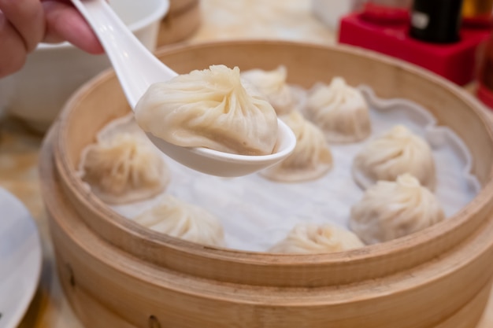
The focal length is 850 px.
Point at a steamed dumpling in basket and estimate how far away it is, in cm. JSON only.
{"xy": [317, 240], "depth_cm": 39.8}
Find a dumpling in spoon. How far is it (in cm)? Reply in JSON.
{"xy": [209, 112], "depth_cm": 34.9}
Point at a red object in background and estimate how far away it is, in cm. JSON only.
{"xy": [414, 49], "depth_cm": 57.2}
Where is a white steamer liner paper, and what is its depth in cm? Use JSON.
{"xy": [322, 196], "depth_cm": 46.0}
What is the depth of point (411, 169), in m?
0.460
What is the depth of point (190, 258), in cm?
34.2
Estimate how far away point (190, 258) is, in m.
0.342
